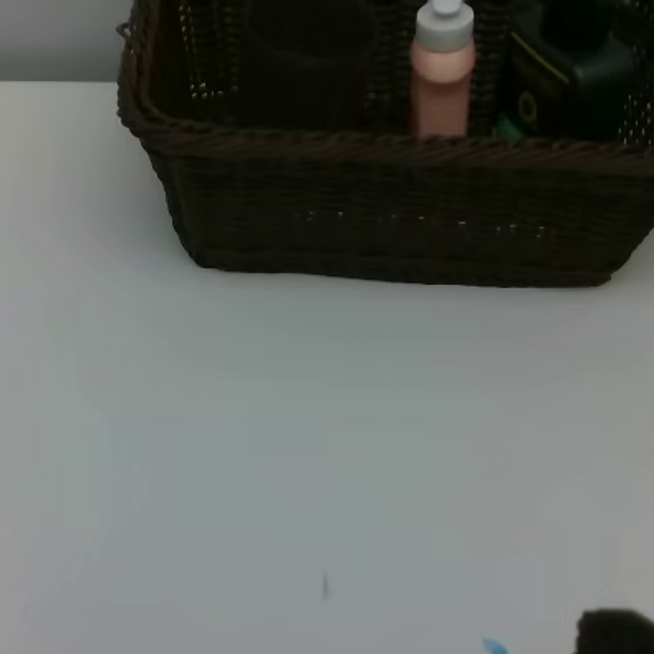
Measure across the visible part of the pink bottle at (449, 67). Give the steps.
Actual size ≈ 3.0 cm
Edge pixels: (413, 67), (472, 67)
Size in pixels = 472 - 413 = 59 px
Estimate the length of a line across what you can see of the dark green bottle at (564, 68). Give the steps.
Actual size ≈ 7.2 cm
Edge pixels: (506, 68), (634, 70)
Size in pixels = sqrt((634 - 506)^2 + (70 - 68)^2) = 128 px
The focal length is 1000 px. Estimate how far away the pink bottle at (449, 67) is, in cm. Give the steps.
Distance from the camera = focal length * actual size / size in pixels = 1000 * 3.0 / 59 = 50.8 cm
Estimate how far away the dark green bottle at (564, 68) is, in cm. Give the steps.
Distance from the camera = focal length * actual size / size in pixels = 1000 * 7.2 / 128 = 56.2 cm
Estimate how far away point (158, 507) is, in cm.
44.9
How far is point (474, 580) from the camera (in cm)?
43.1
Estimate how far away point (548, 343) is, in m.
0.521
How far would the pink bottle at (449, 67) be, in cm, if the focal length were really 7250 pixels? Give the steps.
Distance from the camera = focal length * actual size / size in pixels = 7250 * 3.0 / 59 = 368.6 cm
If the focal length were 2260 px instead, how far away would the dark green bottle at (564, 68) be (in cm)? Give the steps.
Distance from the camera = focal length * actual size / size in pixels = 2260 * 7.2 / 128 = 127.1 cm
